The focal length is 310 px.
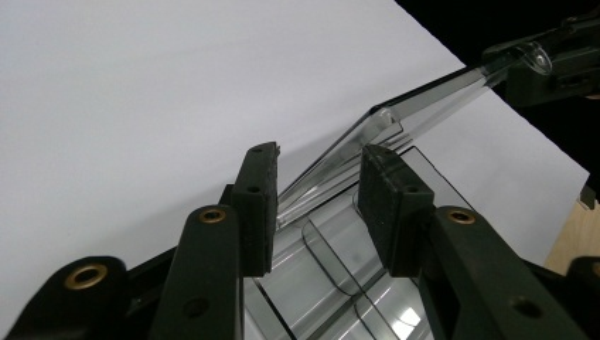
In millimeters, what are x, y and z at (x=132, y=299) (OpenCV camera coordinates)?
(-35, 27, 64)

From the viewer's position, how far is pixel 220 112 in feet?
0.898

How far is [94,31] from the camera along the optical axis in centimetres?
27.6

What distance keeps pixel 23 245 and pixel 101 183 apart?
2.05 inches

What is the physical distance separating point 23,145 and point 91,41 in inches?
4.66

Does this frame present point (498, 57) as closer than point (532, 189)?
Yes

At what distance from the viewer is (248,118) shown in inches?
11.09

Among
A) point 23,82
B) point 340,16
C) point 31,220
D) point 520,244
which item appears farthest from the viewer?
point 340,16

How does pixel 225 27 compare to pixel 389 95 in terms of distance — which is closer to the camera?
pixel 225 27

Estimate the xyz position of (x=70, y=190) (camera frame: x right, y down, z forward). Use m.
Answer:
(-0.147, 0.014, 0.195)

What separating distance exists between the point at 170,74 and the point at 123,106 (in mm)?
56

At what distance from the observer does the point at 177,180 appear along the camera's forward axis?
0.735 ft

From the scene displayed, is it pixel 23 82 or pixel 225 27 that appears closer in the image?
pixel 23 82

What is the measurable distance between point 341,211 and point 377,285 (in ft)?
0.205

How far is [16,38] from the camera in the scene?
0.243 metres

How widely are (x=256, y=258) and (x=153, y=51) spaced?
10.76 inches

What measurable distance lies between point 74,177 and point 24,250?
5.0 centimetres

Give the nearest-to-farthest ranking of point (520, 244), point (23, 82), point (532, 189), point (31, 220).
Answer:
point (31, 220) < point (23, 82) < point (520, 244) < point (532, 189)

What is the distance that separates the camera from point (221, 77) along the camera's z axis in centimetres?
29.9

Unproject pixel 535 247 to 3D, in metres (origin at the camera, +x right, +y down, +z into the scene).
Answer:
(0.247, 0.081, 0.317)

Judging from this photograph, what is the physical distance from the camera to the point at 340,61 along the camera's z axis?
0.387 meters

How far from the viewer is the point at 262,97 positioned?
303 mm

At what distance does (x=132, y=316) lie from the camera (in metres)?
0.061
